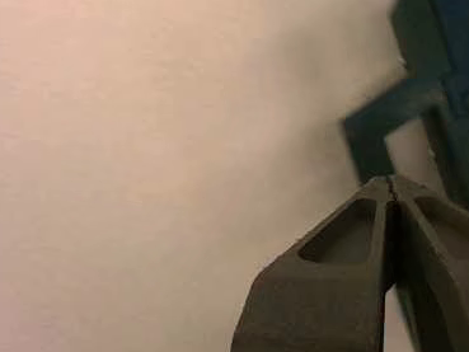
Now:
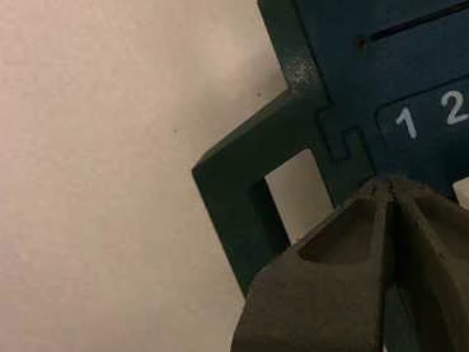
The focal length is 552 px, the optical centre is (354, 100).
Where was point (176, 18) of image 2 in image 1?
[298, 30]
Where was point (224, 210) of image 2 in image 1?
[363, 157]
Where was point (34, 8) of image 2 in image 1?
[183, 20]
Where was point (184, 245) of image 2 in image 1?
[291, 232]
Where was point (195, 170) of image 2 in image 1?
[345, 123]
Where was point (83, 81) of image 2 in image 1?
[216, 82]
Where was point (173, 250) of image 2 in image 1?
[281, 236]
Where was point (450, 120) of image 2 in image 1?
out of view
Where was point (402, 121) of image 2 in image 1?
out of view
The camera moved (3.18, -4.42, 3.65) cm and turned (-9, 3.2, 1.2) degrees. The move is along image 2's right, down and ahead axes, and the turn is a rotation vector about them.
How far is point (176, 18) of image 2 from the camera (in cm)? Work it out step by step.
In image 1: (298, 30)
Lens distortion: small
With the camera's turn undone = (298, 30) rotated by (9, -3.2, -1.2) degrees = (262, -60)
Shift in x = 262 - 176 = 86 px
Pixels from centre = 262 - 354 = -92 px
Depth = (focal length * move right - pixels from centre * move ahead) / shift = (552 * 3.18 - (-92) * 3.65) / 86 = (1755.36 - (-335.8)) / 86 = 2091.16 / 86 = 24.3 cm
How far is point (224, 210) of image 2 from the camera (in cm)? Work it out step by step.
In image 1: (363, 157)
Lens distortion: small
With the camera's turn undone = (363, 157) rotated by (9, -3.2, -1.2) degrees = (332, 70)
Shift in y = 70 - 210 = -140 px
Pixels from centre = 70 - 100 = -30 px
Depth = (focal length * move down - pixels from centre * move ahead) / shift = (552 * (-4.42) - (-30) * 3.65) / (-140) = (-2439.84 - (-109.5)) / (-140) = -2330.34 / (-140) = 16.6 cm
